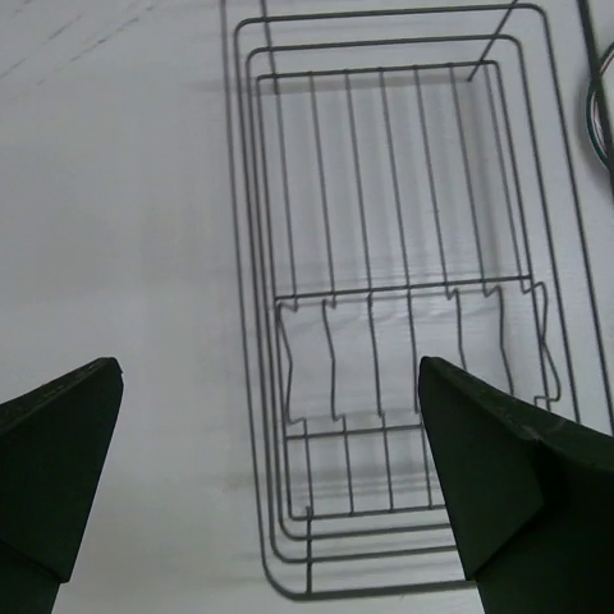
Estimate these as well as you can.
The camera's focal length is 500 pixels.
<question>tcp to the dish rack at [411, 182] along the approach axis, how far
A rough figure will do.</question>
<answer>11 in</answer>
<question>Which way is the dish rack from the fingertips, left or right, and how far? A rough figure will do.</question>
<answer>Right 5 in</answer>
